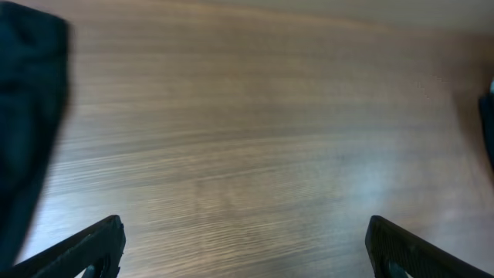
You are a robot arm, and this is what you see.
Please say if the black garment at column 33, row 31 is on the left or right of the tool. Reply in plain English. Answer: For the black garment at column 33, row 31, it's left.
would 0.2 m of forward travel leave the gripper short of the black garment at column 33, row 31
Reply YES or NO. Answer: YES.
